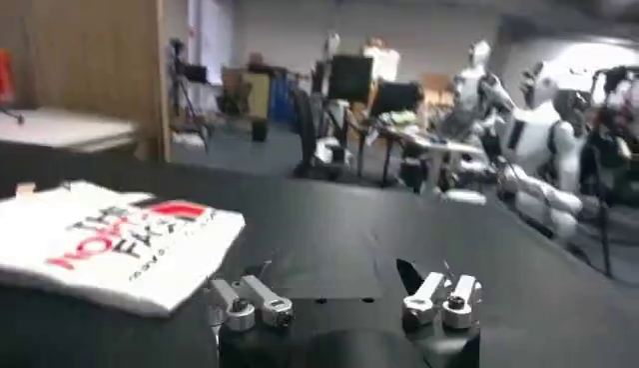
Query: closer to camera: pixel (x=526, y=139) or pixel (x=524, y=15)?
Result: pixel (x=526, y=139)
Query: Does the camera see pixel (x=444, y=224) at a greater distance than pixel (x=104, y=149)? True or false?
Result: false
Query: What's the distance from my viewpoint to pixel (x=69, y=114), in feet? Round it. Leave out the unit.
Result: 4
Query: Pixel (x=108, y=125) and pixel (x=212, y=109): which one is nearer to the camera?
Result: pixel (x=108, y=125)
